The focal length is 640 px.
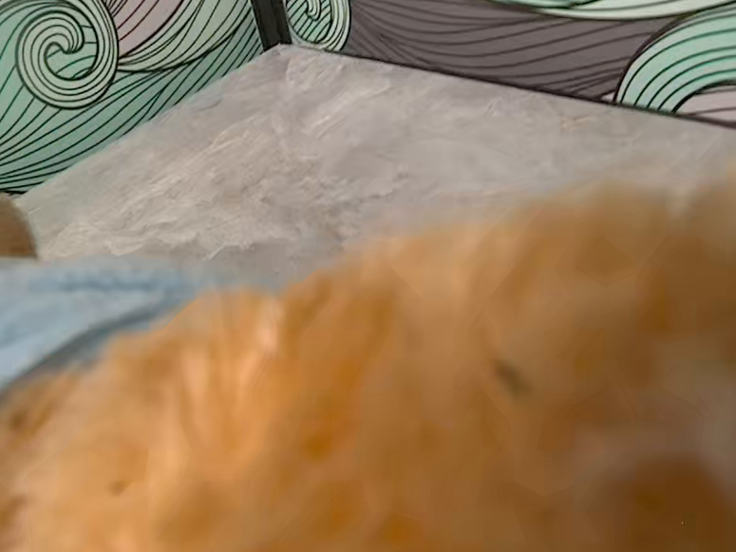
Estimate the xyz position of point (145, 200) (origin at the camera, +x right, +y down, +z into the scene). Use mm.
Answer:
(-200, -64, 564)

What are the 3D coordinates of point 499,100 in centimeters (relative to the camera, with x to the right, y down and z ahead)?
(11.6, -14.8, 57.6)

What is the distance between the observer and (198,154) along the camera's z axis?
0.612m

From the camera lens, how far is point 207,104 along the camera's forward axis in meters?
0.696

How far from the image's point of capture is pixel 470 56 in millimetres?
655

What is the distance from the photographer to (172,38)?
74.2cm

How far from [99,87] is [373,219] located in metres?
0.407

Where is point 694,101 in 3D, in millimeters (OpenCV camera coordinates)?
(261, -133, 530)

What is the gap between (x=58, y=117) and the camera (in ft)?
2.202

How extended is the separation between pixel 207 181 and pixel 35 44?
256 mm

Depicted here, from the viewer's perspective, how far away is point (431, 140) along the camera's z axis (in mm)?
546

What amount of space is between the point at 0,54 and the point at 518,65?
1.685ft

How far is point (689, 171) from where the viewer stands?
452 mm

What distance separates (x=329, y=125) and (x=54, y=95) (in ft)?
1.017

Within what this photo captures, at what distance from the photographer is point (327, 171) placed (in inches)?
21.37

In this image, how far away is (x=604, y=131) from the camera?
506 millimetres

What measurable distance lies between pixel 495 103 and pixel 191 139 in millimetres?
300
